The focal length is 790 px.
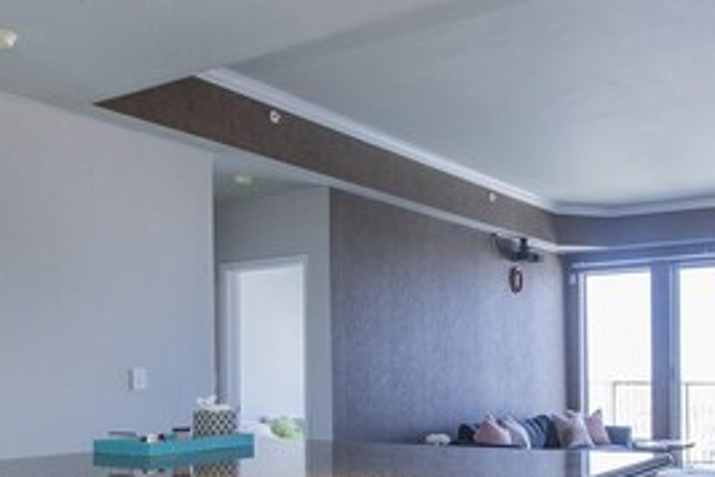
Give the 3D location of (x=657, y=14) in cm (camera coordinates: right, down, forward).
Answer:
(140, -105, 365)

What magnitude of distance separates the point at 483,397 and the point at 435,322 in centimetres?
95

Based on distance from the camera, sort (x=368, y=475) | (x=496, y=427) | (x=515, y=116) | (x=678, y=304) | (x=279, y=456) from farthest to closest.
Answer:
(x=678, y=304), (x=496, y=427), (x=515, y=116), (x=279, y=456), (x=368, y=475)

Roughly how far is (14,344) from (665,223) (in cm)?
573

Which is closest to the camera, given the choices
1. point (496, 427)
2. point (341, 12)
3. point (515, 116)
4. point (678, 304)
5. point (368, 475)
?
point (368, 475)

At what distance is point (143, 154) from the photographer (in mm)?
4788

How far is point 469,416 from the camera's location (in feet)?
22.2

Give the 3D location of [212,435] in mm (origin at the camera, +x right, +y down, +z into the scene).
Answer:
(-435, 622, 2555)

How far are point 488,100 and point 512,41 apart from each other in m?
0.92

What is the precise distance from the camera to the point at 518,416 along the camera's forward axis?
7403mm

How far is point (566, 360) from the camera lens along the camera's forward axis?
8.34m

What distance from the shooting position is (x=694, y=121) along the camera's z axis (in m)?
5.10

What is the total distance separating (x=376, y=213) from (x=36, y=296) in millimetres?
2538

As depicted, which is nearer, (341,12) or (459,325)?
(341,12)

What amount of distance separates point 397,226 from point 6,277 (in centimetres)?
287

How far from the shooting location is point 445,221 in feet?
22.4

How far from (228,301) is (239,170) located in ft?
5.05

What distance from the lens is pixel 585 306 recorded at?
8.43 meters

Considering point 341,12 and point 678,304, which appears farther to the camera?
point 678,304

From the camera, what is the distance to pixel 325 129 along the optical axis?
547 cm

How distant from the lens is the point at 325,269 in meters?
5.71

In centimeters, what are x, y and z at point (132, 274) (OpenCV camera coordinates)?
(-116, 23, 465)

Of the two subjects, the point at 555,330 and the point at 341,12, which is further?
the point at 555,330
